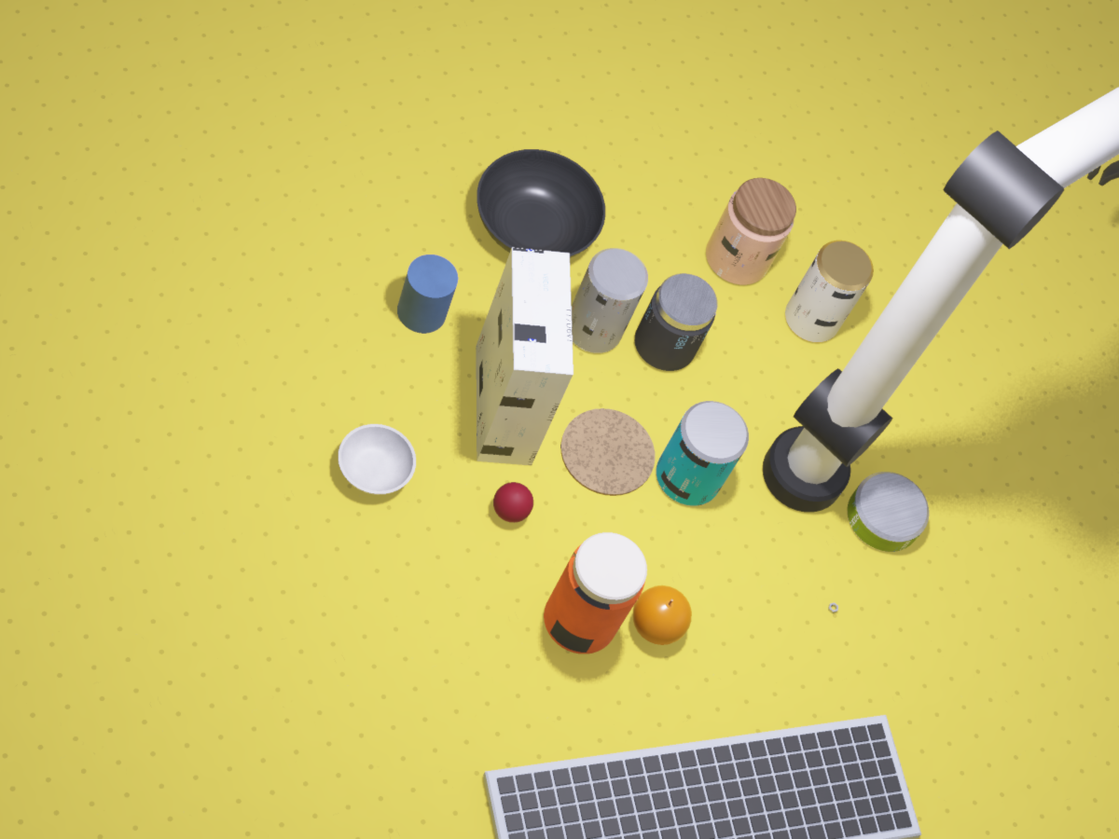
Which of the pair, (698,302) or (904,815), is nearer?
(904,815)

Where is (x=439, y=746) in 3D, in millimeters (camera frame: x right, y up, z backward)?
(-119, -323, -2052)

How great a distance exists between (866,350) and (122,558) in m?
0.77

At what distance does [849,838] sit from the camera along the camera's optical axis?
6.843 feet

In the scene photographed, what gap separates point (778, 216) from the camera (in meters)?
2.31

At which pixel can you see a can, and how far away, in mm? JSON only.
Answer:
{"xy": [701, 453], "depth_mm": 2150}

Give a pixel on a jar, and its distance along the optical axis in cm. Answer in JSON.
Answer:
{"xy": [751, 231], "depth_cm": 231.2}

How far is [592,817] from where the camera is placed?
203.4 cm

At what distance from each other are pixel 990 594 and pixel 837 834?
35.4 cm

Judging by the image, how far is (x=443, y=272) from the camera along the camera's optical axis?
87.71 inches

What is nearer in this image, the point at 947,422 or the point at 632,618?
the point at 632,618

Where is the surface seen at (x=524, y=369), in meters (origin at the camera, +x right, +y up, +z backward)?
(-0.034, 0.049, -2.044)

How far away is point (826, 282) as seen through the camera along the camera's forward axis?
89.91 inches

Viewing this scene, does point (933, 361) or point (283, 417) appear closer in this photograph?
point (283, 417)

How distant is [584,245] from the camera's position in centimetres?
233.8

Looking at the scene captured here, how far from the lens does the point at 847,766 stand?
211.9 cm

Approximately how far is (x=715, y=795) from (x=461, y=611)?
318mm

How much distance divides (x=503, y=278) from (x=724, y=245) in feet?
1.06

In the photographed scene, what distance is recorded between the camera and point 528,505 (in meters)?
2.16
